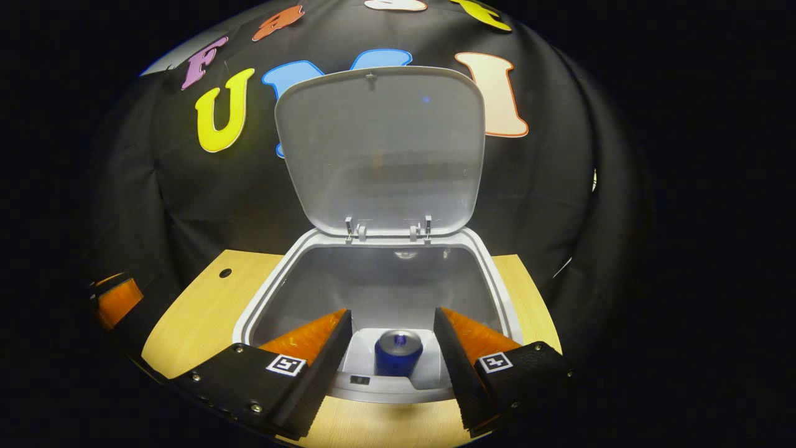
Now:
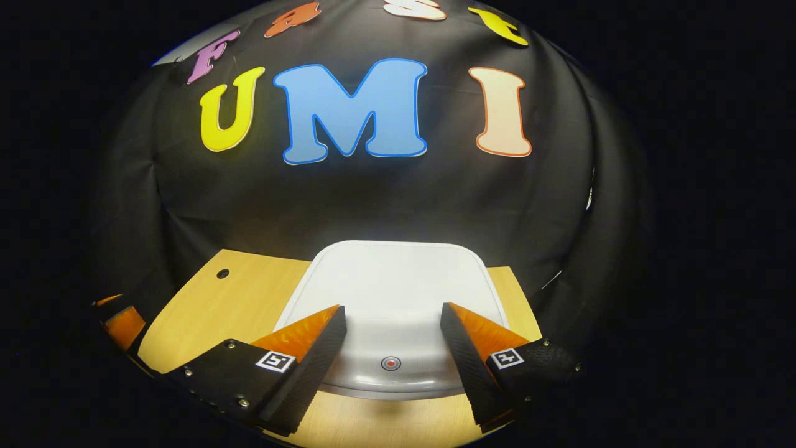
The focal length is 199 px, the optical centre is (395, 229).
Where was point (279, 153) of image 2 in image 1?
[273, 149]
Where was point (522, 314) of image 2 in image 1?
[533, 305]
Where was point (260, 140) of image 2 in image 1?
[255, 138]
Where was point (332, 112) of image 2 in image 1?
hidden
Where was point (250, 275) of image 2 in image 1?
[252, 273]
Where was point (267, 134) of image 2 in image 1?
[260, 131]
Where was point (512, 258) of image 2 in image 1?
[520, 245]
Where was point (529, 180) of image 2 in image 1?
[530, 161]
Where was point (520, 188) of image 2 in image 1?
[522, 170]
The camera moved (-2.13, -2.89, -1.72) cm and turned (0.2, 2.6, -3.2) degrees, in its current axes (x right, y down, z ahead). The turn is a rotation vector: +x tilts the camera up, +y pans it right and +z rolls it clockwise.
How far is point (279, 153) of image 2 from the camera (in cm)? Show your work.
Match in image 1: (273, 149)
Lens distortion: too large to triangulate
Depth ≈ 40.3 cm
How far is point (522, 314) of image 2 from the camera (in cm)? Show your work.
Match in image 1: (533, 305)
Lens distortion: too large to triangulate
Depth ≈ 43.8 cm
